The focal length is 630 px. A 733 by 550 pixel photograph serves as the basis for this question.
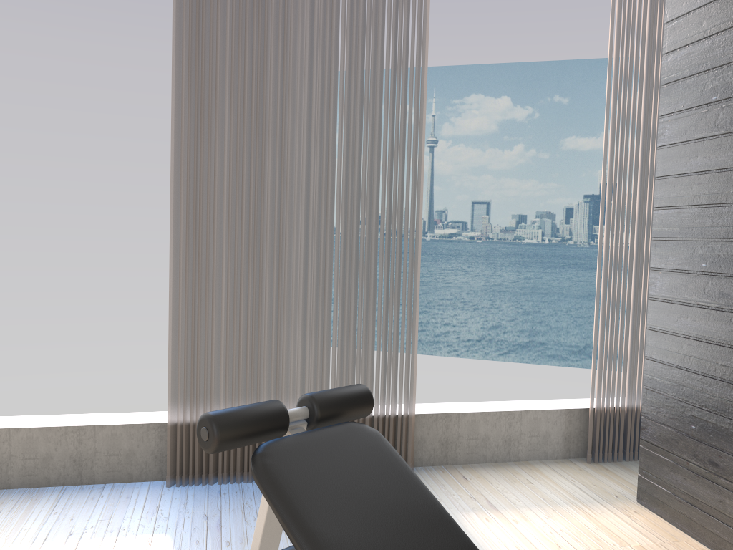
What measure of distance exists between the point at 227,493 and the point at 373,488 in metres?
1.62

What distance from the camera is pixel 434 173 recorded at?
32.3 m

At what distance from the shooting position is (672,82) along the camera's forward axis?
258 centimetres

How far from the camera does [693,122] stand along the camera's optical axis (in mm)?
2447

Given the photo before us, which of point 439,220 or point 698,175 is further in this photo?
point 439,220

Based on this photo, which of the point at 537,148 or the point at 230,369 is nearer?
the point at 230,369

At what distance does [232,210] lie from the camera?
273 centimetres

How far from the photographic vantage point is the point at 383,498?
49.8 inches

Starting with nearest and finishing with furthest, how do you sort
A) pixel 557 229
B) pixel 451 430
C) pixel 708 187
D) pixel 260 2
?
pixel 708 187, pixel 260 2, pixel 451 430, pixel 557 229

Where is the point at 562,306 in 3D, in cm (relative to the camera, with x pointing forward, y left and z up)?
(3077, -953, -151)

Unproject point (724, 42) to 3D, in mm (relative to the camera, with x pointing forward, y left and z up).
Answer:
(2304, -1300, 843)

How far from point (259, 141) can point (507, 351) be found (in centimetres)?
3019

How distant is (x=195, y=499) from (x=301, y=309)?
904mm

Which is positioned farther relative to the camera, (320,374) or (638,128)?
(638,128)

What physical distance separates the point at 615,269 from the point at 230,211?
1.89 meters

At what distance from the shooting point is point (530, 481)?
116 inches

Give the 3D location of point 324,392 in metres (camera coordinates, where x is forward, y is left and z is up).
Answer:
(1.45, 0.10, -0.27)

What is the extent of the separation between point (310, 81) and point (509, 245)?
29.5 metres

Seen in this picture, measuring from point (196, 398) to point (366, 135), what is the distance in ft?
4.53

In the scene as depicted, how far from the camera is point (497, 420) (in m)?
3.16

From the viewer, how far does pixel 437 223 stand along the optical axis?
3238 centimetres

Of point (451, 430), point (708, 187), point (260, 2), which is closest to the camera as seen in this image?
point (708, 187)

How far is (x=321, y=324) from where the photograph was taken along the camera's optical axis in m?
2.85
